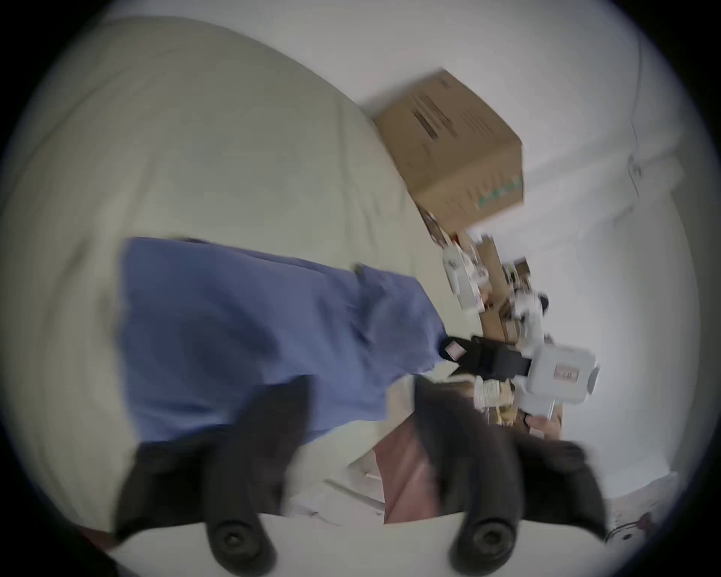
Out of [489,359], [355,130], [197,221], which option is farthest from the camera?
[355,130]

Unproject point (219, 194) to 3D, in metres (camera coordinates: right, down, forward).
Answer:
(-0.143, -0.097, 0.172)

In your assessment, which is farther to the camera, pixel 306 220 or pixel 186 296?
pixel 306 220

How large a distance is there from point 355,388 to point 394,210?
0.461 m

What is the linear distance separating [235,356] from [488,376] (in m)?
0.268

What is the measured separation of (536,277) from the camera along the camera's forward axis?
2282 millimetres

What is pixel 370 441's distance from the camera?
22.3 centimetres

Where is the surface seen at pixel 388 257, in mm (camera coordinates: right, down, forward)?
(55, -63, 410)

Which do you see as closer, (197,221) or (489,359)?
(197,221)

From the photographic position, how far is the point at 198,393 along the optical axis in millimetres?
109

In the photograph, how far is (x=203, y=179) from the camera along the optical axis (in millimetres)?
159

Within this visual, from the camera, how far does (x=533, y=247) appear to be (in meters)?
2.017

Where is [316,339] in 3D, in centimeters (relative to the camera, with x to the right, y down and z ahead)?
(-4.3, 4.8, 19.9)

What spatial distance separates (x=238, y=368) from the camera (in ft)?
0.447

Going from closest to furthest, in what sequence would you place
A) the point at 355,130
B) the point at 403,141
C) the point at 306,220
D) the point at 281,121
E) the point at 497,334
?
the point at 306,220 → the point at 281,121 → the point at 355,130 → the point at 403,141 → the point at 497,334

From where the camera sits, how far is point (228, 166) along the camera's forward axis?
18.7 cm

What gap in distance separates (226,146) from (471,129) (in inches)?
32.80

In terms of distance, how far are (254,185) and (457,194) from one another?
0.794 metres

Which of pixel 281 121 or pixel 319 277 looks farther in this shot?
pixel 281 121

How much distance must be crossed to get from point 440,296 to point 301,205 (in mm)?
469

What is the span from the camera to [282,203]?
23.8 centimetres

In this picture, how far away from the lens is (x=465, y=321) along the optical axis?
2.490ft

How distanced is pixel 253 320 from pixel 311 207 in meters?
0.186
